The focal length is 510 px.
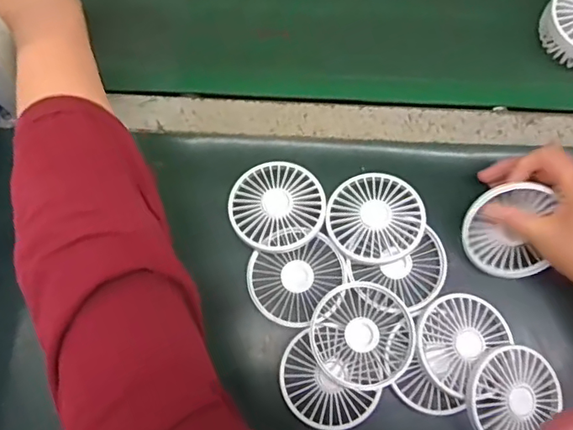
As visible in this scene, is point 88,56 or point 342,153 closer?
point 88,56

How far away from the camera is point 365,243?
46.4 centimetres

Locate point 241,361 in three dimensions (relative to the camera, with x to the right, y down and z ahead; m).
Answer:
(-0.041, 0.134, 0.470)

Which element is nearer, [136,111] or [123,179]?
[123,179]

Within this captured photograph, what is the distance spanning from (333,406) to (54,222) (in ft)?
0.913

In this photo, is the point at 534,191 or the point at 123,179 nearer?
the point at 123,179

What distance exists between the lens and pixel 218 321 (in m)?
0.477

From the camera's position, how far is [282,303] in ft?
1.539

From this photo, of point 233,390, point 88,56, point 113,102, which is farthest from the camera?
point 113,102

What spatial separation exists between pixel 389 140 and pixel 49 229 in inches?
12.89

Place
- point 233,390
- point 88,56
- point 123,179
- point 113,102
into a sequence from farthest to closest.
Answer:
point 113,102 > point 233,390 > point 88,56 > point 123,179

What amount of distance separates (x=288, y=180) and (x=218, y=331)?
15.5 cm

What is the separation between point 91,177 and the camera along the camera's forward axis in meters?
0.302

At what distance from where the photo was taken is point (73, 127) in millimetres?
325

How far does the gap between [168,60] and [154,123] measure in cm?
8.0

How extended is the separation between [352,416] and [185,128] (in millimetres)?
309

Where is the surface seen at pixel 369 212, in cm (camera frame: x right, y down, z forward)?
(7.5, -0.3, 46.5)

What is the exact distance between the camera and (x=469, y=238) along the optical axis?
46.5cm

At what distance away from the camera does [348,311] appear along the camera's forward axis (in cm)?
45.3

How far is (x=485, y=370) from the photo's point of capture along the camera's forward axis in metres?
0.433

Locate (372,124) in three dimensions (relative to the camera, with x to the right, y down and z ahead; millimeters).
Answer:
(85, -89, 507)

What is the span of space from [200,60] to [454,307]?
35.4cm

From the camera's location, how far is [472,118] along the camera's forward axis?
51.1cm
